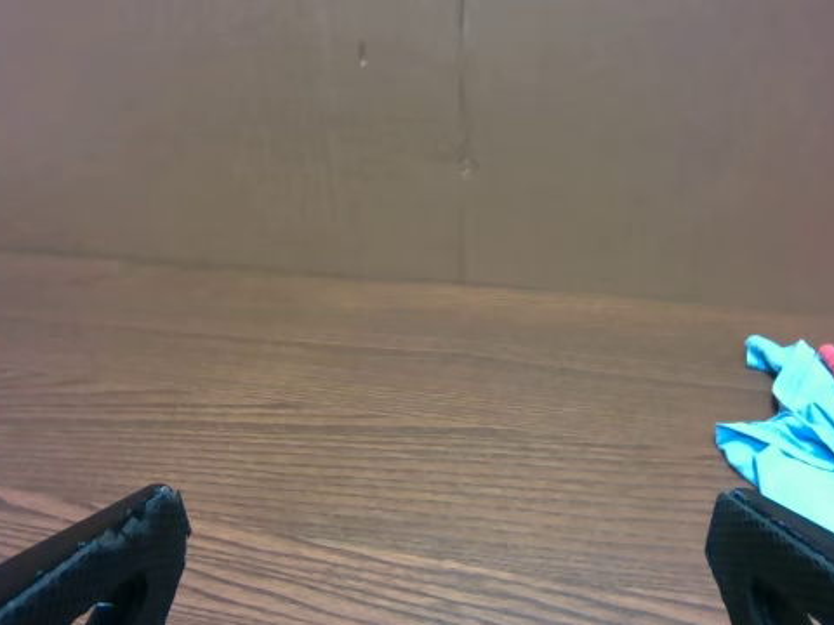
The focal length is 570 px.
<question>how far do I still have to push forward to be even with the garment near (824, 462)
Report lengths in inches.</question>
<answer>The garment near (824, 462) is 9 in ahead.</answer>
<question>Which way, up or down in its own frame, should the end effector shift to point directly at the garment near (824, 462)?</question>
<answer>It's down in the gripper's frame.</answer>
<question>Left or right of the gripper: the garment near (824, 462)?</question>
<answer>Right, no doubt.</answer>
